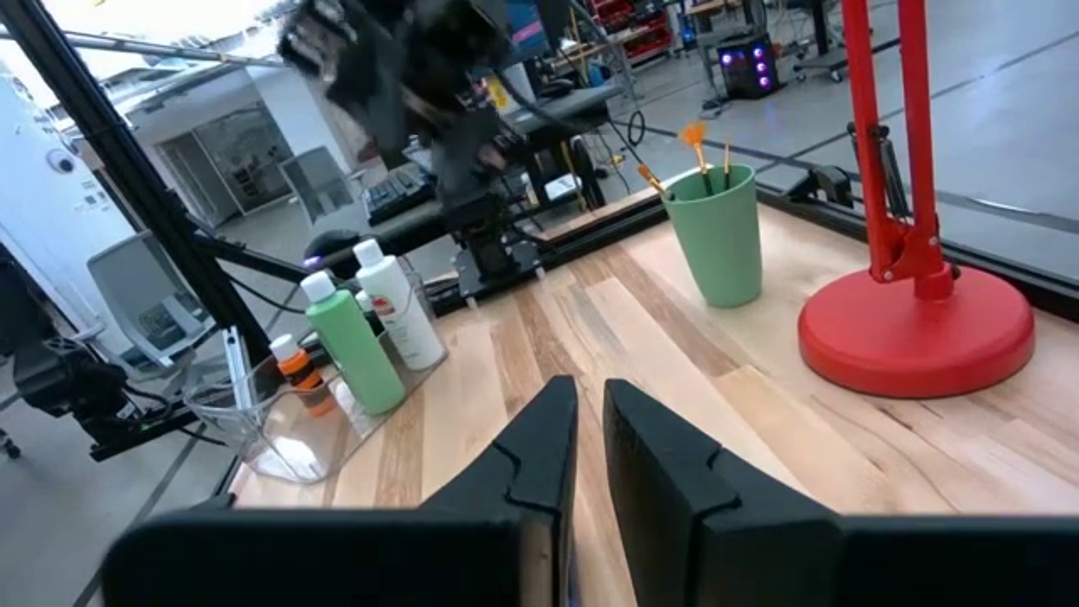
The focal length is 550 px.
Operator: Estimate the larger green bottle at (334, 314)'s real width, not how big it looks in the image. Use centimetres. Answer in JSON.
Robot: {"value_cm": 4.8}
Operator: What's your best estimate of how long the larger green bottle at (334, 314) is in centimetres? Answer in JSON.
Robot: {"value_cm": 16.5}
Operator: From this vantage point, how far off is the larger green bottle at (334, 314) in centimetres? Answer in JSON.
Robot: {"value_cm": 56.3}
